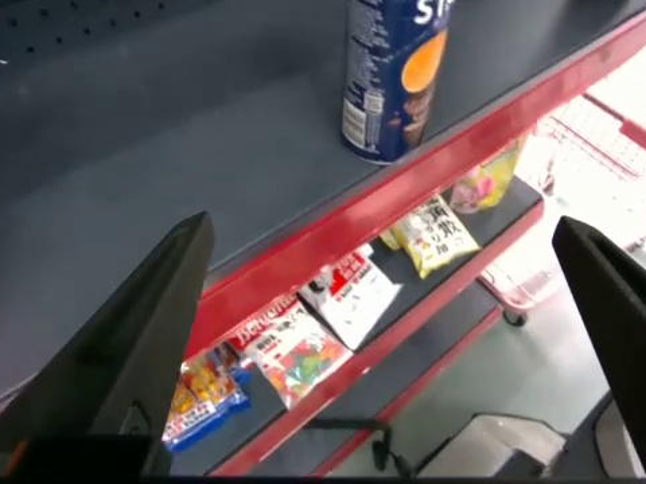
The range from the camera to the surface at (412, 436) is 107.5 centimeters.
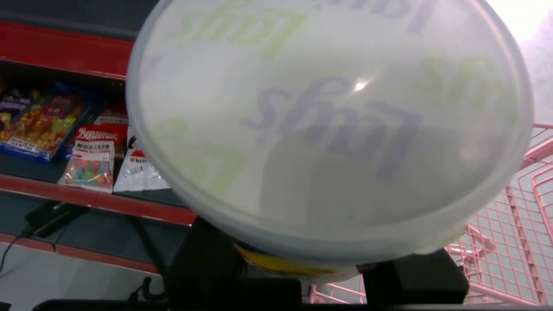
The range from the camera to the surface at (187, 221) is 65.2 centimeters.
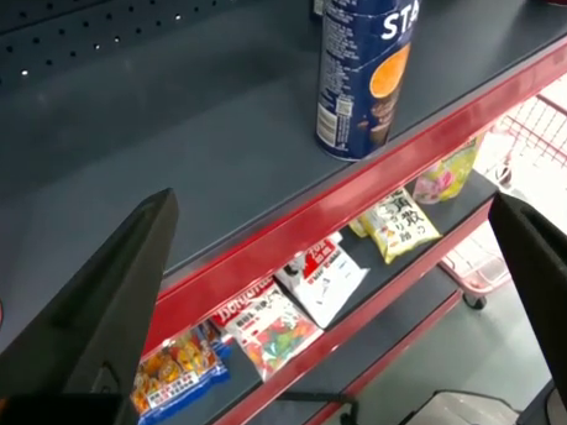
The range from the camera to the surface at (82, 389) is 7.2 centimeters.
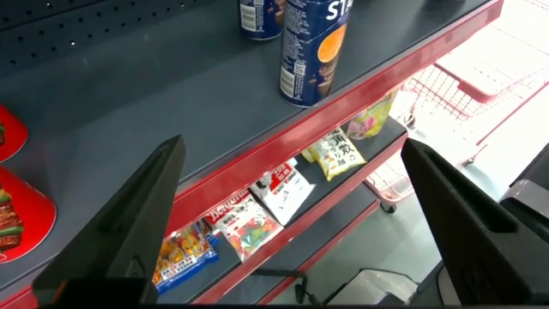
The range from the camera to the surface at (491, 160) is 152.2 centimeters.
